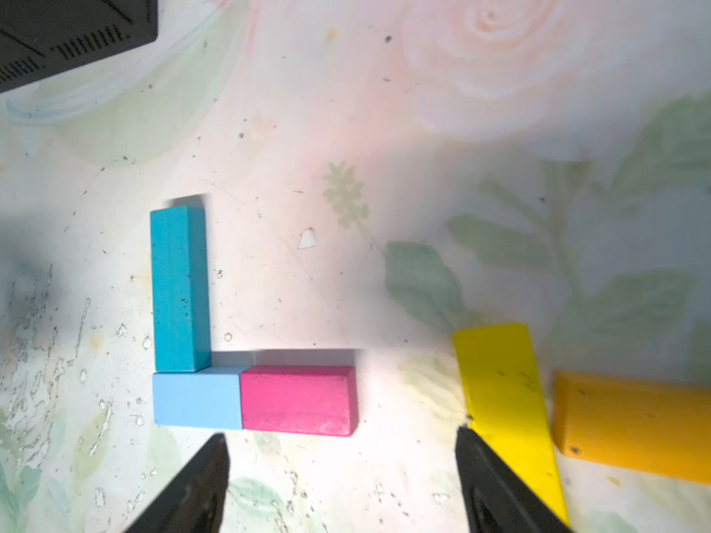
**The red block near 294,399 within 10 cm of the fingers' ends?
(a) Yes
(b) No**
(a)

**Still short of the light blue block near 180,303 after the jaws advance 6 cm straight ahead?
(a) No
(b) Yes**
(b)

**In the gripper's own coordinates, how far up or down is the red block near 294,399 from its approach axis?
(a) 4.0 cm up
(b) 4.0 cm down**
(b)

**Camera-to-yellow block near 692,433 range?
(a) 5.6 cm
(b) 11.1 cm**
(b)

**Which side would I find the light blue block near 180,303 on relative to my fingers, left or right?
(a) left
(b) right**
(a)

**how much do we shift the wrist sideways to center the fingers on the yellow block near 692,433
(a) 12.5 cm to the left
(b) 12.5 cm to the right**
(b)

